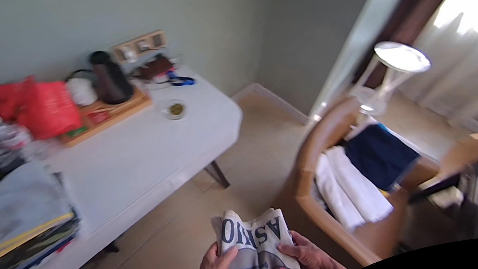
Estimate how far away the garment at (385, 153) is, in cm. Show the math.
Endpoints: (349, 139), (398, 182)
Real size ~ 31.5 cm
Size in the image = sqrt((398 - 349)**2 + (182 - 139)**2) = 65 px
Focal length ~ 210 px
Distance = focal length * real size / size in the image = 210 * 31.5 / 65 = 101.8 cm
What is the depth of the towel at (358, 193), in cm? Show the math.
Endpoints: (322, 153), (379, 220)
Real size ~ 42.2 cm
Size in the image = sqrt((379 - 322)**2 + (220 - 153)**2) = 88 px
Distance = focal length * real size / size in the image = 210 * 42.2 / 88 = 100.7 cm
